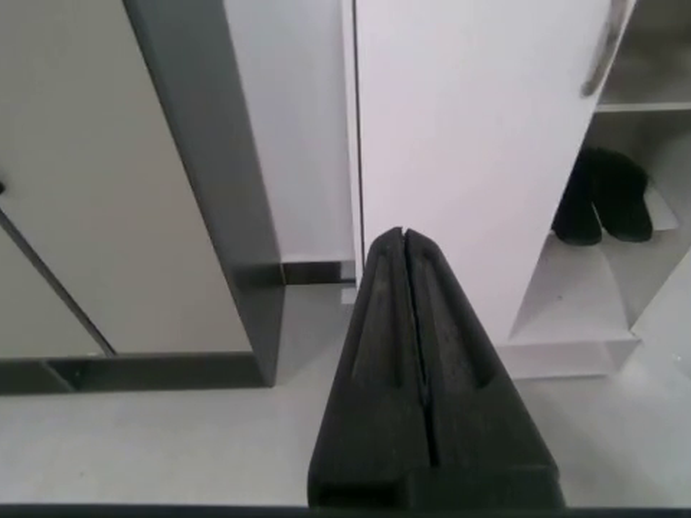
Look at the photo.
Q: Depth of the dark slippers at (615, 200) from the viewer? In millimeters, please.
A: Approx. 759 millimeters
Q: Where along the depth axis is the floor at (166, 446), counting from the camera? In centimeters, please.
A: Approx. 93 centimeters
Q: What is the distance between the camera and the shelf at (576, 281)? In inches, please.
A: Approx. 37 inches
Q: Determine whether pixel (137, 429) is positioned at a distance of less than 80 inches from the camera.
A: Yes
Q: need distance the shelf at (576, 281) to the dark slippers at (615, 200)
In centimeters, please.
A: Approx. 24 centimeters
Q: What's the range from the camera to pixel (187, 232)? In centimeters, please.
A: Approx. 63 centimeters
